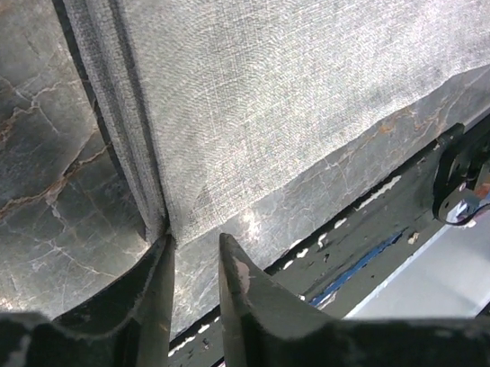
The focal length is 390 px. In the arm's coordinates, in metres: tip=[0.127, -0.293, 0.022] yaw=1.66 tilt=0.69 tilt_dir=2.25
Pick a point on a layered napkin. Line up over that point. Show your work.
Layered napkin: pixel (280, 94)
Going straight down, the gripper lands at: (178, 229)
Offset right in the picture ≈ 0.052 m
Offset up in the picture ≈ 0.046 m
Picture right, in the arm's axes = (cos(yaw), sin(yaw)) = (cos(1.66), sin(1.66)) = (-0.089, 0.996)
Picture up, in the arm's axes = (-sin(yaw), cos(yaw)) = (-0.996, -0.089)
Move = offset right × picture right + offset up × picture up = 0.052 × (-0.089, 0.996) + 0.046 × (-0.996, -0.089) = (-0.050, 0.048) m
Target = tip + move = (0.127, -0.293) + (-0.050, 0.048) = (0.077, -0.245) m
Distance to move = √((-0.050)² + 0.048²) = 0.069 m
Lined up before the move (within 0.02 m)? 0.069 ≥ 0.02, so no
